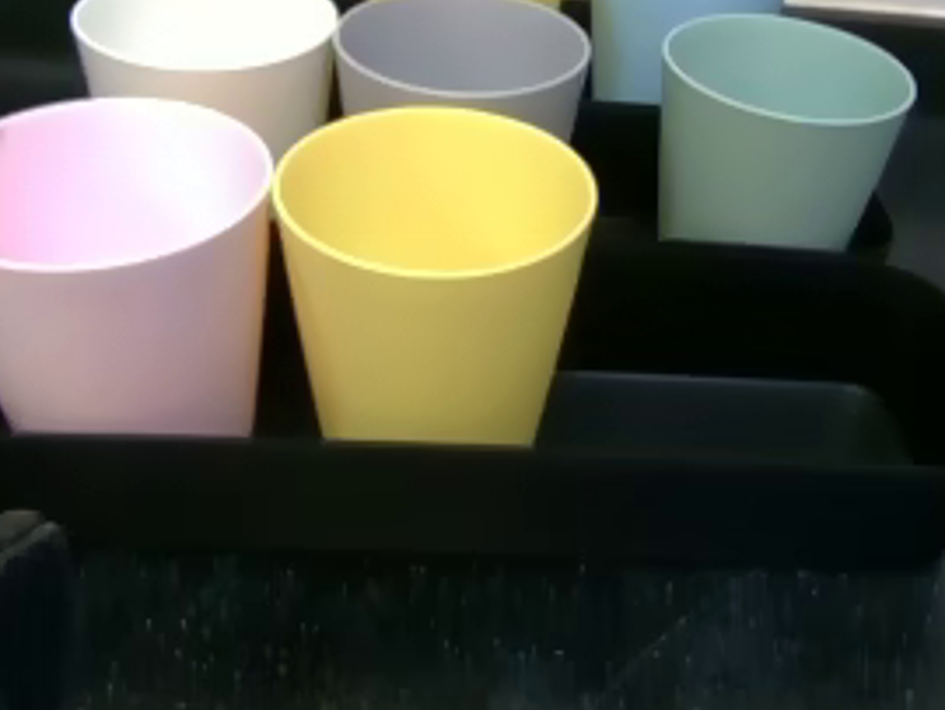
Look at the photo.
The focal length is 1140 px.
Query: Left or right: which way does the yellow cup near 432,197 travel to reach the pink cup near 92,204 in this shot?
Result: Left.
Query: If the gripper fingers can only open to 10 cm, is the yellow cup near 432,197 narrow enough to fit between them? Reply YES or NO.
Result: YES.
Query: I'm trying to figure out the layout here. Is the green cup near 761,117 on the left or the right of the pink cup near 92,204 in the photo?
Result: Right.
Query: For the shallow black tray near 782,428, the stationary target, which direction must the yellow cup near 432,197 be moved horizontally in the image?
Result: Right.
